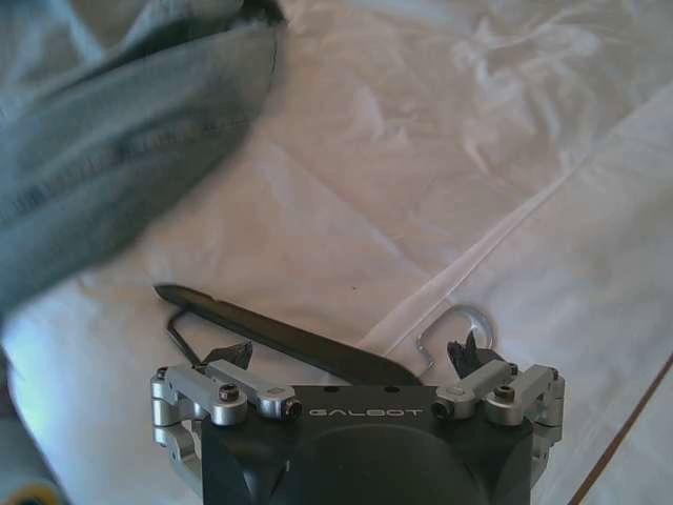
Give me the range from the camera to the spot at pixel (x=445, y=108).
592 mm.
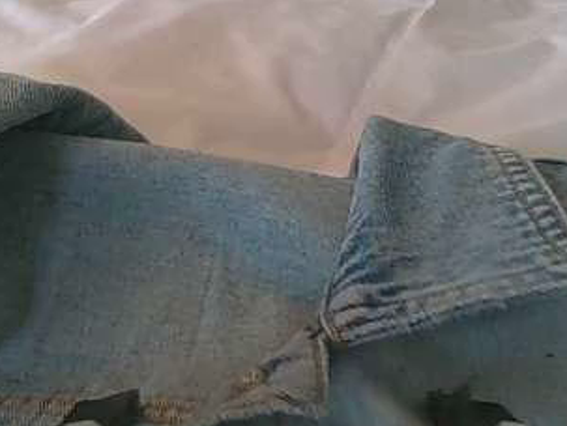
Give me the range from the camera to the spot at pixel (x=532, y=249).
221 mm.
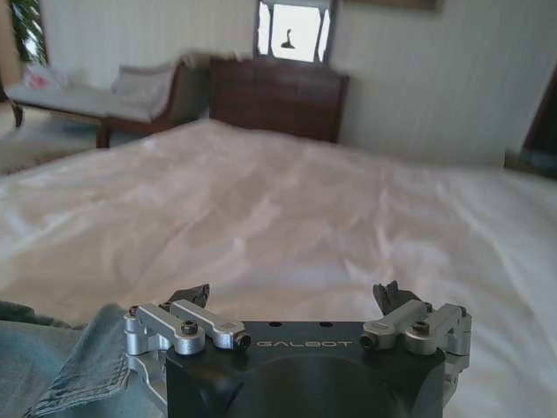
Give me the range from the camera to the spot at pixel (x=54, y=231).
596 mm.
